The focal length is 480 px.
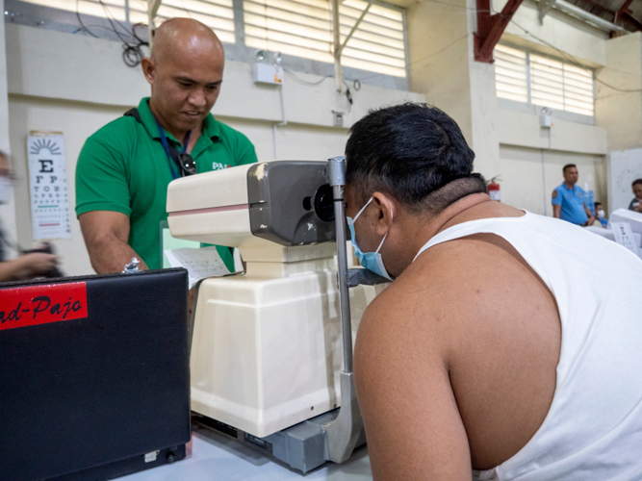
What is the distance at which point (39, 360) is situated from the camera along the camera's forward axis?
649 mm

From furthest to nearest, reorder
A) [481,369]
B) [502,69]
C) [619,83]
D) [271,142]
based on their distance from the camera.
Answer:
[619,83]
[502,69]
[271,142]
[481,369]

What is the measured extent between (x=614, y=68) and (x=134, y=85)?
24.1ft

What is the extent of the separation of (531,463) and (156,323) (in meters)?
0.57

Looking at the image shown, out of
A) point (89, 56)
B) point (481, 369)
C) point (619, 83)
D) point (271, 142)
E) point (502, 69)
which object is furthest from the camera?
point (619, 83)

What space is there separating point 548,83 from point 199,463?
7.47 m

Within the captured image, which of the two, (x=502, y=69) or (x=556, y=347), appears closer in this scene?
(x=556, y=347)

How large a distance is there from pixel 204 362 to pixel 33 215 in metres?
2.52

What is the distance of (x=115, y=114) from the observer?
10.5 ft

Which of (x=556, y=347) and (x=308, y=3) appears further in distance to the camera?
(x=308, y=3)

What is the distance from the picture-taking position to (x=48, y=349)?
25.8 inches

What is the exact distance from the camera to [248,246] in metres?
0.95

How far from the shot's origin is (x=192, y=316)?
96 cm

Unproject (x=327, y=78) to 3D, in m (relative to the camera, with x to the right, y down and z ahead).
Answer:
(0.06, -1.45, 4.31)

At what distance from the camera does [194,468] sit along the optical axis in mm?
786

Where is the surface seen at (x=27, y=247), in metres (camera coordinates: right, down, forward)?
(-1.73, 0.04, 2.84)

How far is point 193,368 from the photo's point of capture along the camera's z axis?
0.93 metres

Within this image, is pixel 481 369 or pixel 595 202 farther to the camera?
pixel 595 202

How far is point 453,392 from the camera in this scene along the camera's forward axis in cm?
63

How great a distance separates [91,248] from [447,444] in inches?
42.7

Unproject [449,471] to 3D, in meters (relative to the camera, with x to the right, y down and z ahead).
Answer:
(0.15, 0.27, 0.57)

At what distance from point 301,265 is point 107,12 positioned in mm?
3118

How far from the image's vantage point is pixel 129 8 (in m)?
3.31
